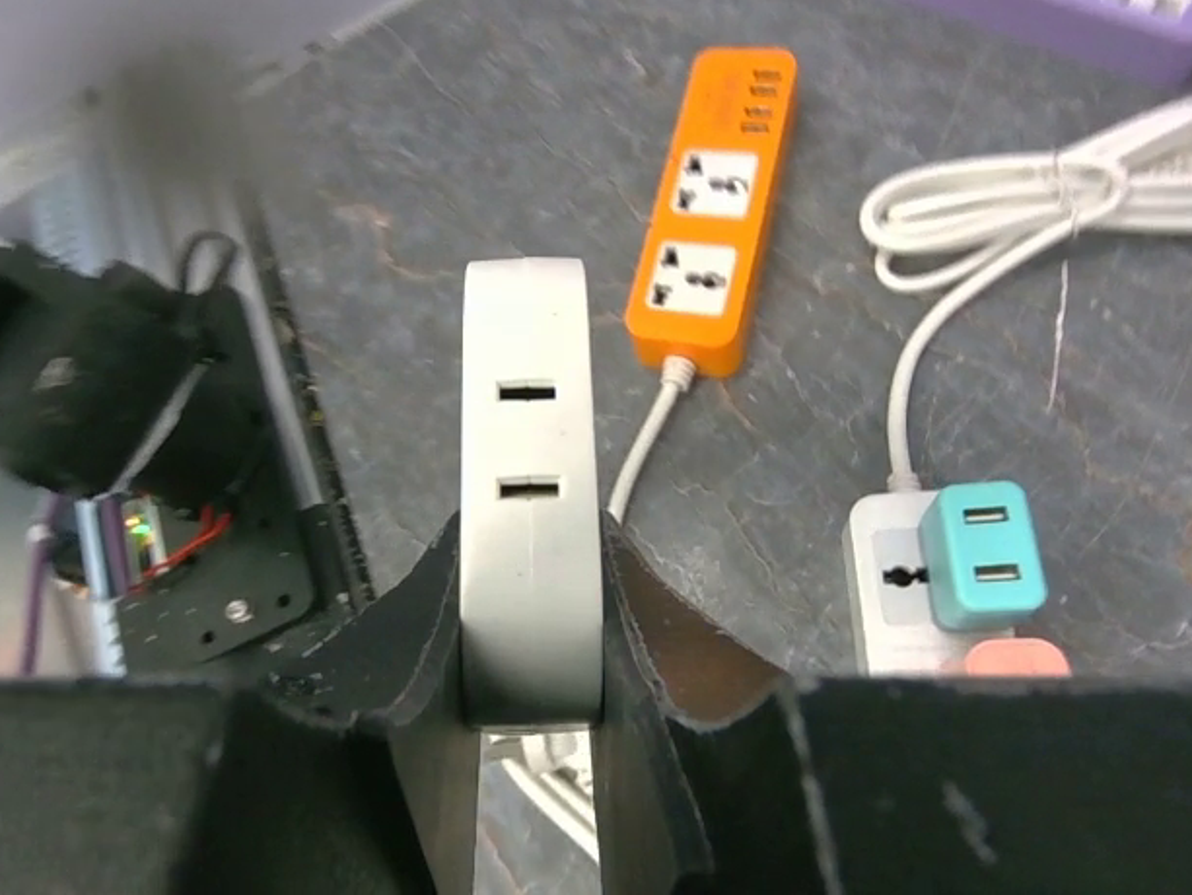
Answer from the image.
- narrower than 12 centimetres, the orange power strip?
A. No B. Yes
- B. Yes
- Find the distance between the teal plug and the camera.
A. 51.2 centimetres B. 6.2 centimetres C. 25.3 centimetres D. 12.5 centimetres
- C. 25.3 centimetres
- Estimate the white socket block at (716, 174)'s real width, not how big it looks in the image.
- 3.3 centimetres
